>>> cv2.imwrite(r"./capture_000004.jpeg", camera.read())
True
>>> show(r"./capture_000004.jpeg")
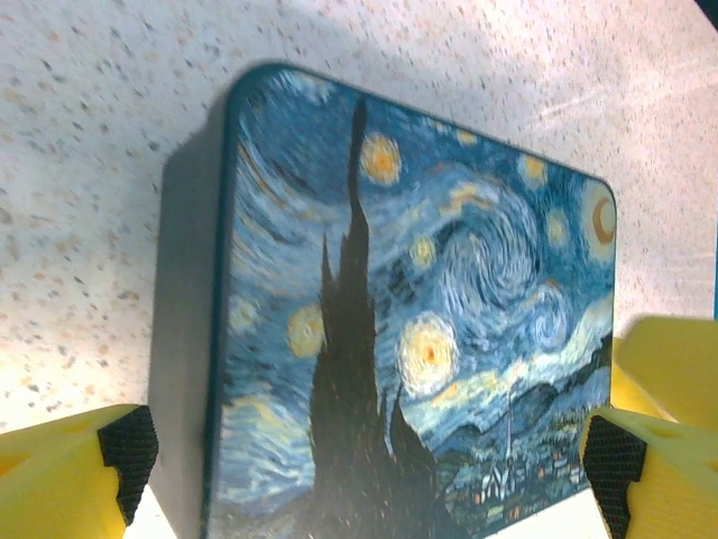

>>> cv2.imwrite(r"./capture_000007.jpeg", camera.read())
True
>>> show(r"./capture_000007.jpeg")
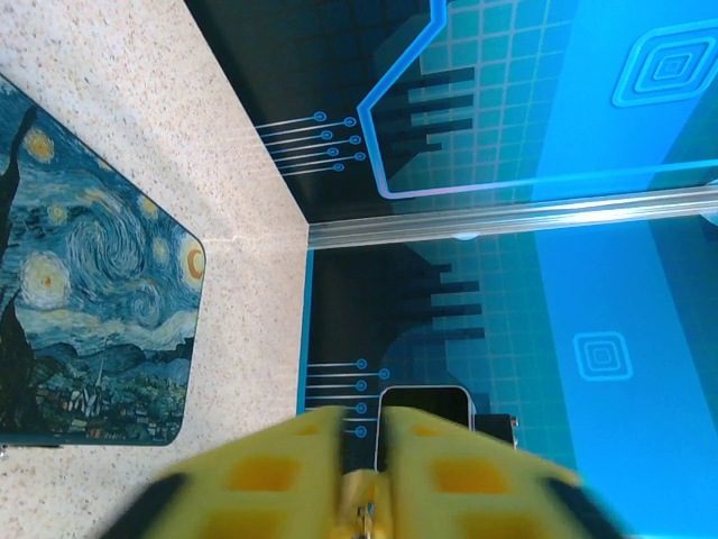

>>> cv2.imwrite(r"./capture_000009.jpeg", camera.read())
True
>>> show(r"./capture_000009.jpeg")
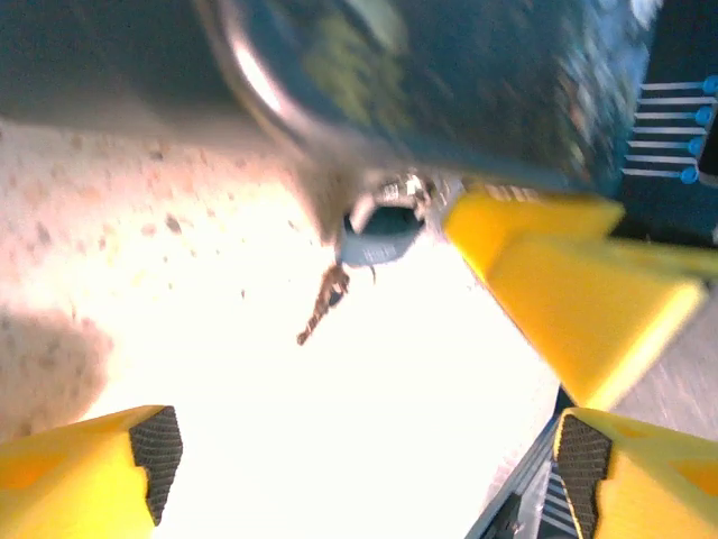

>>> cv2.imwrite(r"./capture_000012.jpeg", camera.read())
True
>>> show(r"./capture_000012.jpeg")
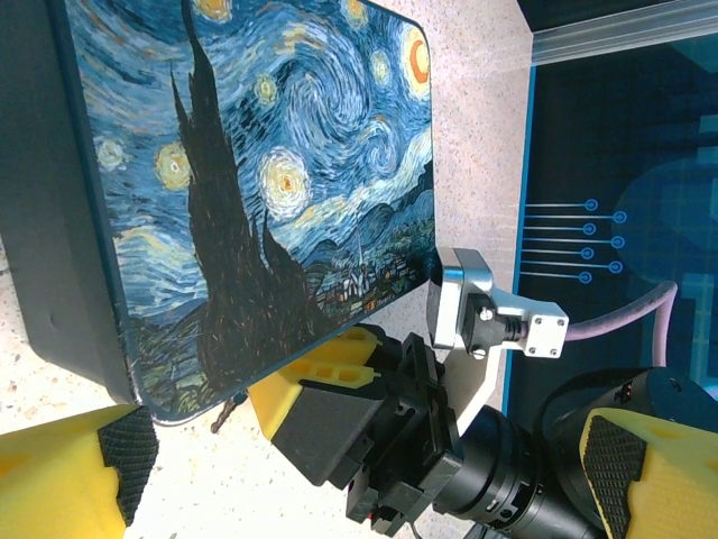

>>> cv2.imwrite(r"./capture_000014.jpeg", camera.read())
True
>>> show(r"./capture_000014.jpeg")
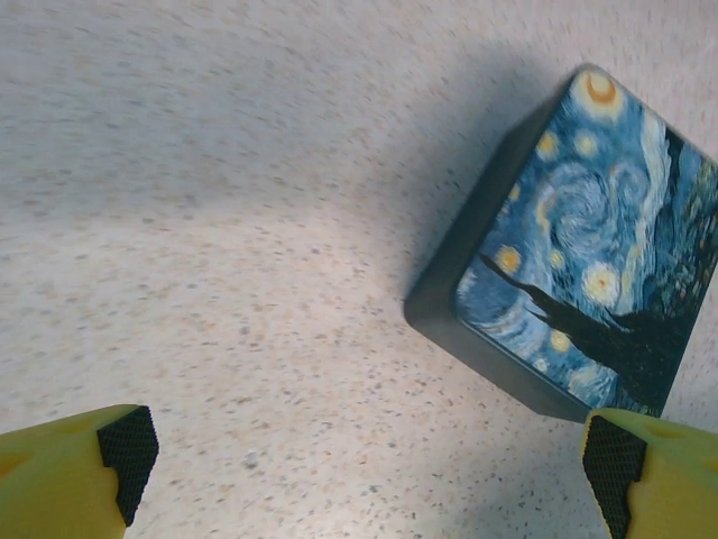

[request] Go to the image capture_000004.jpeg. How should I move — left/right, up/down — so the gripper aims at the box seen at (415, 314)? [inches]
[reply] right 0.5 inches; up 0.3 inches
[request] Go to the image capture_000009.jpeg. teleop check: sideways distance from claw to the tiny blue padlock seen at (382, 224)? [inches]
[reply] right 0.2 inches
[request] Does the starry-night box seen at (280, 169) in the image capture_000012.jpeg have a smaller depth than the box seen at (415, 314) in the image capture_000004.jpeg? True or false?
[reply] false
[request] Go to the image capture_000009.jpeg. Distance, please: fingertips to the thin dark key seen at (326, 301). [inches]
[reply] 2.7 inches
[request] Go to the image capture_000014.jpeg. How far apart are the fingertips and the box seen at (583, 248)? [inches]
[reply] 7.1 inches
